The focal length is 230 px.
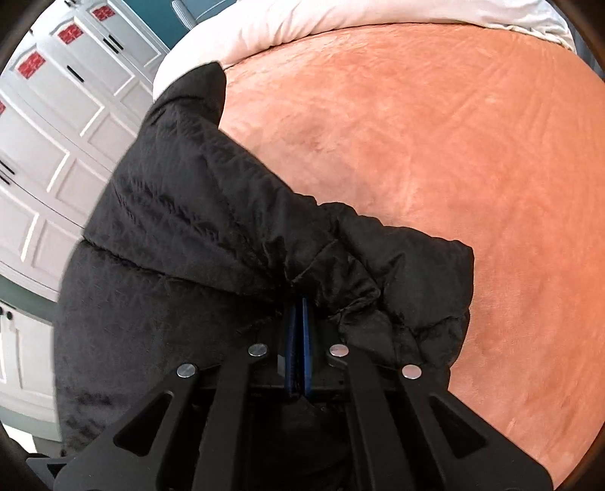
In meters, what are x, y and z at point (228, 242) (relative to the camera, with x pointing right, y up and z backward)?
(-0.040, 0.002, -0.120)

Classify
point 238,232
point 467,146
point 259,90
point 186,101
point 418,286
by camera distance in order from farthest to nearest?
1. point 259,90
2. point 467,146
3. point 186,101
4. point 238,232
5. point 418,286

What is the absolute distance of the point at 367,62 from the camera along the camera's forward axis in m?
0.32

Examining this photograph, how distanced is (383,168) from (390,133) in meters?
0.05

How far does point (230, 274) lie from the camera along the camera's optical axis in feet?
0.39

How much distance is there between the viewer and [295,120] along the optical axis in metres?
0.30

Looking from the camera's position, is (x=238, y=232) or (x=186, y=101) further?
(x=186, y=101)

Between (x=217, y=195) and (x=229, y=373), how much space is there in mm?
93

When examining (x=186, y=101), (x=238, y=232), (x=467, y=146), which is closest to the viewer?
(x=238, y=232)

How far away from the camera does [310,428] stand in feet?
0.23

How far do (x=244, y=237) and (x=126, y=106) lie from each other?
6.053 feet

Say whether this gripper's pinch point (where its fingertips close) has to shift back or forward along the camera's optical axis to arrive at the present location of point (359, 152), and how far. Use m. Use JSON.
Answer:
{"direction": "forward", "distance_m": 0.101}

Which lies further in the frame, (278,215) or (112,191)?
(112,191)

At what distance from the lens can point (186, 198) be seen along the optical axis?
12.4 centimetres

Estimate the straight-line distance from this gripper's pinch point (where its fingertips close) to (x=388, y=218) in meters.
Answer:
0.11

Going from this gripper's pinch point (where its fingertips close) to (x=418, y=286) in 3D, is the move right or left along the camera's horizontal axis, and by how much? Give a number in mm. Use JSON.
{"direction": "right", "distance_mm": 54}

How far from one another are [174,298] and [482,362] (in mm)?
209

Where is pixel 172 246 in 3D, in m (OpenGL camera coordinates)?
(-0.080, 0.000, -0.126)

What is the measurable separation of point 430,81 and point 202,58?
796 millimetres

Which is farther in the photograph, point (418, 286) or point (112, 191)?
point (112, 191)

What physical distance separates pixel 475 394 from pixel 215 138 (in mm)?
248

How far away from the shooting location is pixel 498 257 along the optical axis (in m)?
0.14

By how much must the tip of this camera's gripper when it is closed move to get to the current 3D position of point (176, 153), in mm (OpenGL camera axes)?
(-87, 99, -2)

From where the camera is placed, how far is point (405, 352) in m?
0.09

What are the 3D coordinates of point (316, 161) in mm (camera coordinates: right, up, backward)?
(15, 95, -248)

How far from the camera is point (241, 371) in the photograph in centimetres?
6.7

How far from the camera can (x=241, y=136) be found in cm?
34.2
